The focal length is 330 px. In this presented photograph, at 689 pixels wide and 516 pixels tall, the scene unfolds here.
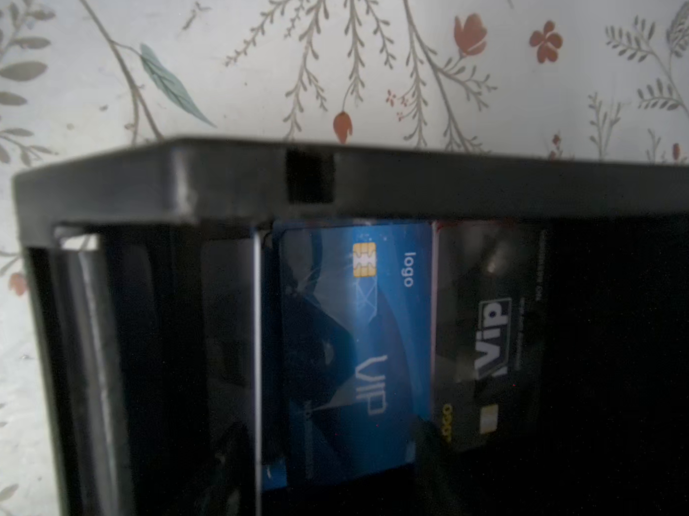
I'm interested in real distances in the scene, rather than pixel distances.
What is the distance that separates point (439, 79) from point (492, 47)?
0.095 ft

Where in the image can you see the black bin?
(443, 178)

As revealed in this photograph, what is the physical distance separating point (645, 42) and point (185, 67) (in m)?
0.213

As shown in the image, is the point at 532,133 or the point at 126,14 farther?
the point at 532,133

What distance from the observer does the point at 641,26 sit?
16.4cm

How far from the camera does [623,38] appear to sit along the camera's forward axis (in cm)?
16.2

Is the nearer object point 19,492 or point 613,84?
point 19,492

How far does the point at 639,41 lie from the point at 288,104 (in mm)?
178

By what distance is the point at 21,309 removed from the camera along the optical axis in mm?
101

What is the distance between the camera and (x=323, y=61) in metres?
0.120

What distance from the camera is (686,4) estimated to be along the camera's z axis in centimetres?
17.2

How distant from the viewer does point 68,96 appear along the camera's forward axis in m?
0.098

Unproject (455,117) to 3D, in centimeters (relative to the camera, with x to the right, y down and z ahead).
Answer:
(4.6, -5.5, 13.9)

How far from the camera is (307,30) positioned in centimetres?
11.6

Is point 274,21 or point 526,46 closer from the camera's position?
point 274,21

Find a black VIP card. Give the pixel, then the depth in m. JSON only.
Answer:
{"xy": [485, 333], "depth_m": 0.130}

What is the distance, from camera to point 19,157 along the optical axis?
9.6 cm

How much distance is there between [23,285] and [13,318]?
0.010 meters

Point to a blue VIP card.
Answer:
(356, 348)

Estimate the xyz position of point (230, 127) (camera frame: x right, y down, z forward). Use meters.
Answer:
(-0.039, -0.042, 0.113)
